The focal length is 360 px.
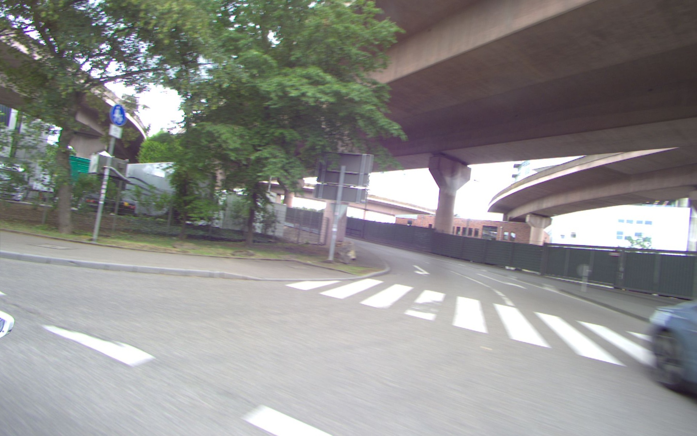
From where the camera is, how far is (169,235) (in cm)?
1832

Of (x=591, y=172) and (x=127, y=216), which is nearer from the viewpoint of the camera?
(x=127, y=216)

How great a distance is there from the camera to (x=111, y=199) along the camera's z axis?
1734cm

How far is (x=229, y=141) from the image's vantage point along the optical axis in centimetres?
1178

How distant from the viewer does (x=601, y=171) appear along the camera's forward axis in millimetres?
40950

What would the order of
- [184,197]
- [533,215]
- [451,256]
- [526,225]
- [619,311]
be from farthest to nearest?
[526,225], [533,215], [451,256], [184,197], [619,311]

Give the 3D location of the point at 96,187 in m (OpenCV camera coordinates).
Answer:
(-12.02, -1.83, 16.96)

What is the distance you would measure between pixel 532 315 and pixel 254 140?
10.6 meters

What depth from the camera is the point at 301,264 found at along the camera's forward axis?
12.8 m

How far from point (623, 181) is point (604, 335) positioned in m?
42.3

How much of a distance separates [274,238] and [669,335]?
21907 millimetres

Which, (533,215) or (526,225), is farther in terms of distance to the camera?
(526,225)

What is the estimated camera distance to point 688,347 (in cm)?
433

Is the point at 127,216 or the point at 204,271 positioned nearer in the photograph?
the point at 204,271

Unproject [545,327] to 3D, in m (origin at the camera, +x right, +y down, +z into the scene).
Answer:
(4.10, 2.01, 7.54)

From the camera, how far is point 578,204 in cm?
4932

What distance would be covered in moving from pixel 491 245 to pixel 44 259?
30.6 m

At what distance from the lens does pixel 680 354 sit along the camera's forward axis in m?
4.54

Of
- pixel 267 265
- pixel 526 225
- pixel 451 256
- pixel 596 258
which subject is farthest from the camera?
pixel 526 225

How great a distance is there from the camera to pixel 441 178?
37.0 meters

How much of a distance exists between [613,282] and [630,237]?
2710 inches

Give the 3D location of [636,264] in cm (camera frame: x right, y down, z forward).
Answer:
(1709, 213, 2136)

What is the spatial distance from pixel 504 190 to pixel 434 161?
33.7 m
